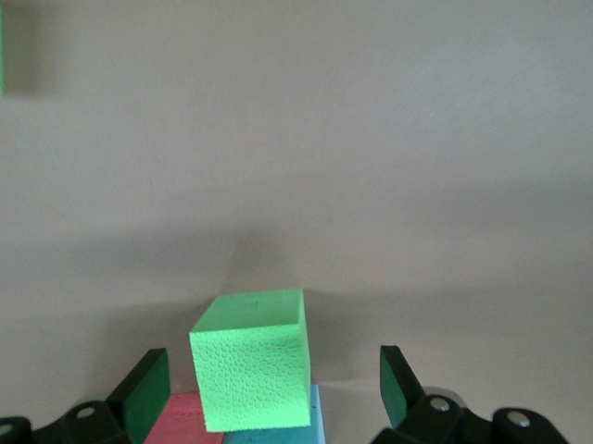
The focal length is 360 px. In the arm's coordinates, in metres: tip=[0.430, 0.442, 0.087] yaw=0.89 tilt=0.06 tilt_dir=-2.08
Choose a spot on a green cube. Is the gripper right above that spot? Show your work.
Green cube: pixel (252, 361)
Where the gripper would land: (278, 338)
Gap right in the picture ~ -0.014 m
Gap up in the picture ~ -0.011 m
Picture right, in the arm's axes = (cos(yaw), sin(yaw)) = (cos(0.89), sin(0.89)) = (0.629, 0.777)
Picture up, in the arm's axes = (-sin(yaw), cos(yaw)) = (-0.777, 0.629)
Move = gap right * picture right + gap up * picture up = -0.014 * (0.629, 0.777) + (-0.011) * (-0.777, 0.629) = (0.000, -0.018) m
New position = tip + move = (0.430, 0.442) + (0.000, -0.018) = (0.430, 0.424) m
Length of the move = sqrt(0.000**2 + (-0.018)**2) = 0.018 m
Lined up (within 0.02 m)? 0.018 < 0.02, so yes
